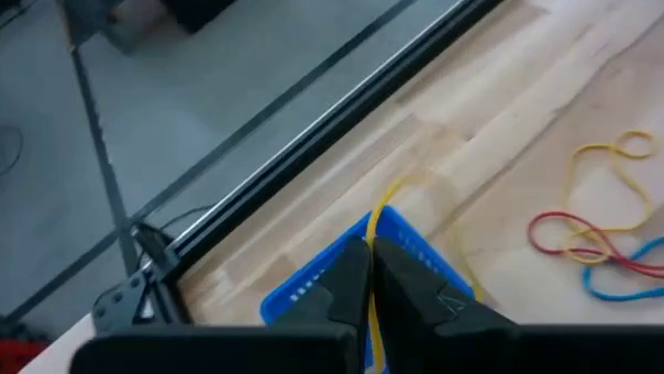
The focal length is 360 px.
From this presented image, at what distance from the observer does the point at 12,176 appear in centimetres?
216.3

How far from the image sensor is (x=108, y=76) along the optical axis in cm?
237.4

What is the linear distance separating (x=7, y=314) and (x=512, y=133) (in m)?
2.15

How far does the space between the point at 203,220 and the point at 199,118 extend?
5.373 ft

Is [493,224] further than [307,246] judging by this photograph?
No

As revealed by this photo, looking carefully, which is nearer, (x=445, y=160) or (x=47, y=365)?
(x=445, y=160)

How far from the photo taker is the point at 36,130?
91.91 inches

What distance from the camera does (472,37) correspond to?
0.36m

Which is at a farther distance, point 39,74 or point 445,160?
point 39,74

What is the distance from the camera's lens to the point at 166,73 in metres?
2.16

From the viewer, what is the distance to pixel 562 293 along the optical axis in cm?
23.1

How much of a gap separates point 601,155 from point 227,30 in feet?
7.56

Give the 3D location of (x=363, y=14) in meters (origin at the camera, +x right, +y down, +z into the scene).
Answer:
(0.162, -0.888, 1.835)

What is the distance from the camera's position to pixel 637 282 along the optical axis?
0.721 feet

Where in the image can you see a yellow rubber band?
(374, 217)

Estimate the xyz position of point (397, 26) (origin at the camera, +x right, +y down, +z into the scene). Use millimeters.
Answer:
(314, -768, 1705)

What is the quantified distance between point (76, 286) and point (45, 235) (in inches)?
17.46

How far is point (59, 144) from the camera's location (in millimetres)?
2160
